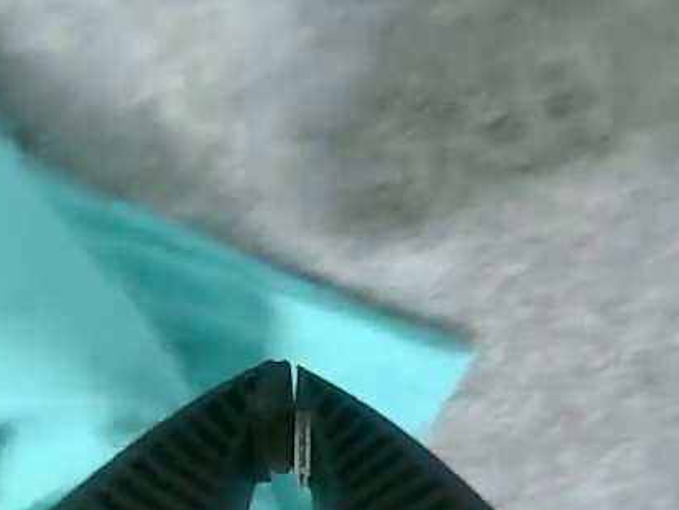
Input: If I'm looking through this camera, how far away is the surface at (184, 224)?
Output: 147 millimetres
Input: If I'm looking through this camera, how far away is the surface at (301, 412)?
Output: 123 millimetres
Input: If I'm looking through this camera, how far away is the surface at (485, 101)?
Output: 135 millimetres
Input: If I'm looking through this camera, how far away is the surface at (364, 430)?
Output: 114 millimetres
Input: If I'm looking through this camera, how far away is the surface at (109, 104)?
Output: 137 millimetres
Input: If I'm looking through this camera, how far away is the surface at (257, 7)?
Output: 130 millimetres
